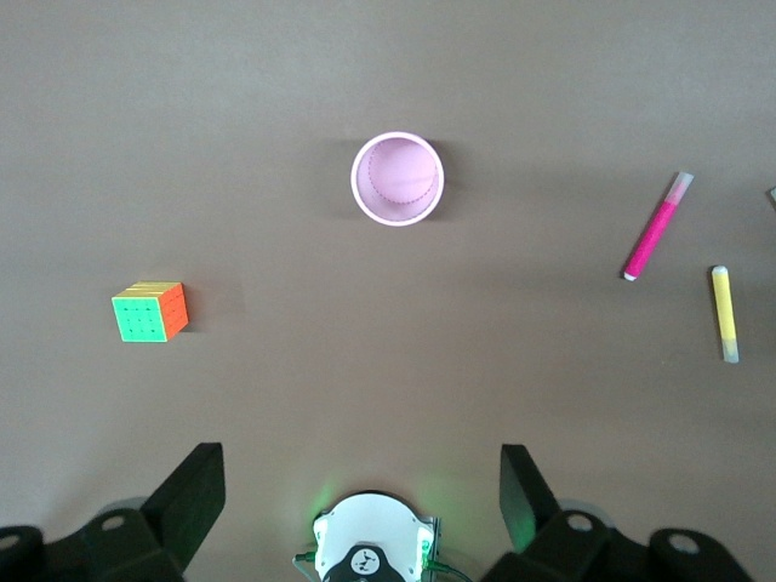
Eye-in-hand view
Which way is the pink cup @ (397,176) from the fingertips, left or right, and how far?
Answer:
1.6 cm right
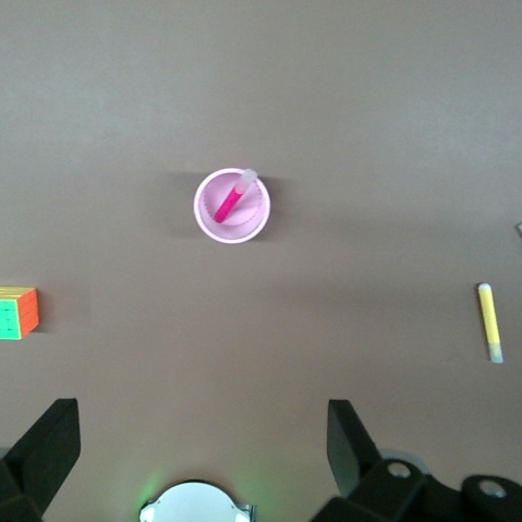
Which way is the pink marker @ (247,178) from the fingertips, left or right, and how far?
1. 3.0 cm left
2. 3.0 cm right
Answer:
2. 3.0 cm right
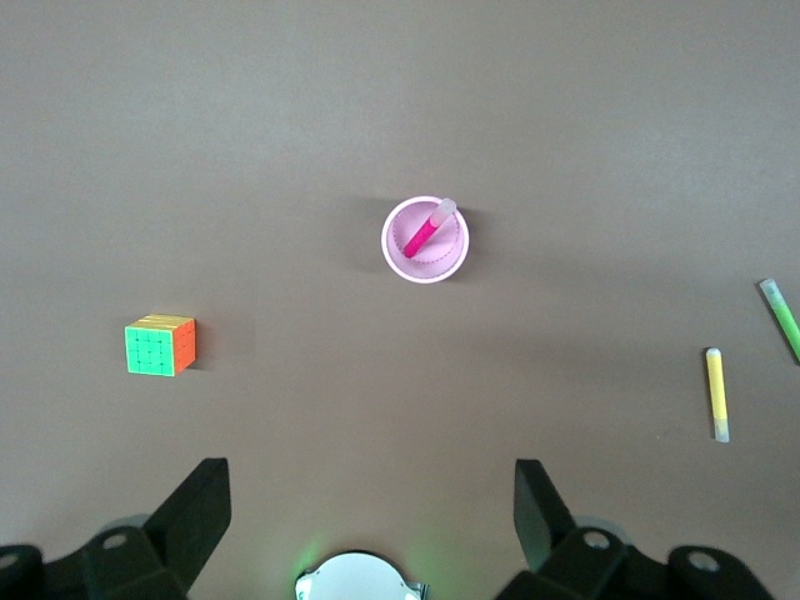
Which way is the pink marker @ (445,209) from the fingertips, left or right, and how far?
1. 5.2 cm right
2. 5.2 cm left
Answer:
1. 5.2 cm right
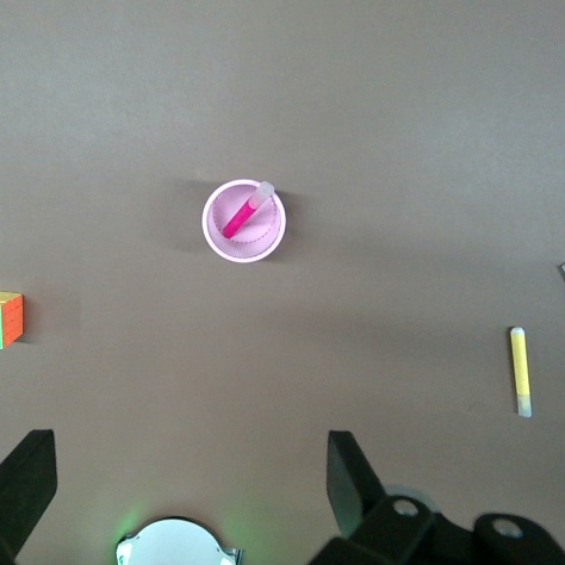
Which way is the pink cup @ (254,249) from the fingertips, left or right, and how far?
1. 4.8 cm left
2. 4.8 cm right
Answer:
2. 4.8 cm right
